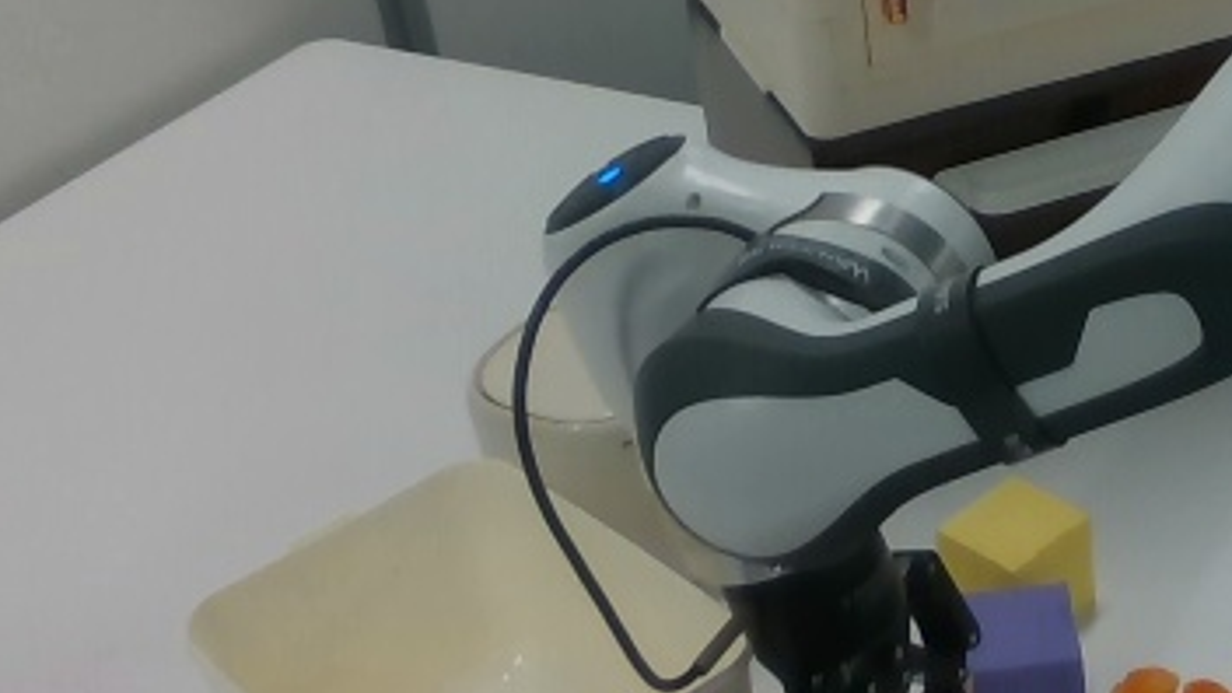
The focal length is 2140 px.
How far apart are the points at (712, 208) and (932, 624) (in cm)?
28.6
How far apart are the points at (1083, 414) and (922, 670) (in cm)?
30.2
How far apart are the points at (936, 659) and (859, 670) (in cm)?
5.1
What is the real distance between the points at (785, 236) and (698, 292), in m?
0.055
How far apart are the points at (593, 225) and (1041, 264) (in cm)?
21.3
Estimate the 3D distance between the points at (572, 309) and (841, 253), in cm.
13.0
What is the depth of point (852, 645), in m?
0.908
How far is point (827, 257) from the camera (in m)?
0.778
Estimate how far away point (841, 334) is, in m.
0.725
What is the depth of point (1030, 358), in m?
0.691
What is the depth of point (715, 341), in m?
0.735
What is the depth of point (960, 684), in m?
1.000
